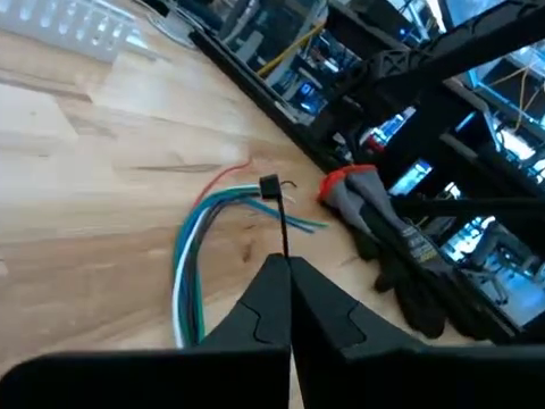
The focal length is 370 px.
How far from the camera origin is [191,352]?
35 millimetres

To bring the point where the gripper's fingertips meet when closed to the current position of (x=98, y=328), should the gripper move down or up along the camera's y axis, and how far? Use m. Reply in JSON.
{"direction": "down", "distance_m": 0.027}

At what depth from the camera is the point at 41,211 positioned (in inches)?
6.31

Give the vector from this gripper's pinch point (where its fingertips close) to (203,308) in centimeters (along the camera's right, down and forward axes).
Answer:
(-4.0, 3.1, 7.0)

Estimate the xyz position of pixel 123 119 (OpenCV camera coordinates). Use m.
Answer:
(-0.112, -0.063, 0.271)

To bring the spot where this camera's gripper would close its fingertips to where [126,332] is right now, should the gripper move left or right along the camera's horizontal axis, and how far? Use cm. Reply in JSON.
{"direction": "left", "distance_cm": 6.5}

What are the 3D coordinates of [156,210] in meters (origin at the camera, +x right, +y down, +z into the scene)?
(-0.069, 0.004, 0.214)

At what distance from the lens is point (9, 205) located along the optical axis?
15.2 centimetres

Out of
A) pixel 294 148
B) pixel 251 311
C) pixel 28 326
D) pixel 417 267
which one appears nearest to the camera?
pixel 251 311

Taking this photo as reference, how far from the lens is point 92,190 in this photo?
0.192 meters

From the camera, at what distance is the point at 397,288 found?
1.139 ft

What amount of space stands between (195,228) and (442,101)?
703 mm

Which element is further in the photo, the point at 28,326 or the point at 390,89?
the point at 390,89

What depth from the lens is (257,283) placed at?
0.083m

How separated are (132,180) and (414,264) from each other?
29.6 centimetres

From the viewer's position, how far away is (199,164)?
0.975 ft

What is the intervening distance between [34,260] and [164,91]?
26.7 cm

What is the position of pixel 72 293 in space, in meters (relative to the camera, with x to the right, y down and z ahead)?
(-0.079, 0.035, 0.141)

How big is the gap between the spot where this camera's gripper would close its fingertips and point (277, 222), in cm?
19.8

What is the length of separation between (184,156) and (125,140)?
51 mm

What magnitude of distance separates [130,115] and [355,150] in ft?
1.166

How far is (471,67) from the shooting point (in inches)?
16.29

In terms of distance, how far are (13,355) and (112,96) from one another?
22.9 cm

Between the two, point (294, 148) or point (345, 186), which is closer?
point (345, 186)

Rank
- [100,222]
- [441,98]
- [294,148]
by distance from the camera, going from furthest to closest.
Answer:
1. [441,98]
2. [294,148]
3. [100,222]

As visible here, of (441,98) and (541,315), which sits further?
(441,98)

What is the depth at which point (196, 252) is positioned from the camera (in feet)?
0.683
